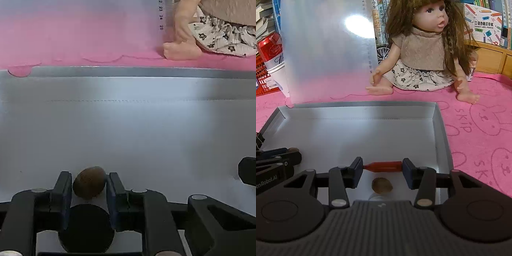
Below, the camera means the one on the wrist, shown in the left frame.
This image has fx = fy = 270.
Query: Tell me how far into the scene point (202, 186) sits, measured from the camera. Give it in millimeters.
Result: 190 mm
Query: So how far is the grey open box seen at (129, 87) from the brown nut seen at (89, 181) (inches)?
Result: 3.8 in
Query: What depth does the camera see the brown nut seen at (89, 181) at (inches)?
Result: 6.5 in
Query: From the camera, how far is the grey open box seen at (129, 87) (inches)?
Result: 9.0 in
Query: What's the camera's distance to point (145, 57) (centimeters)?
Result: 29.8 cm
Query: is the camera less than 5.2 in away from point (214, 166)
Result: no
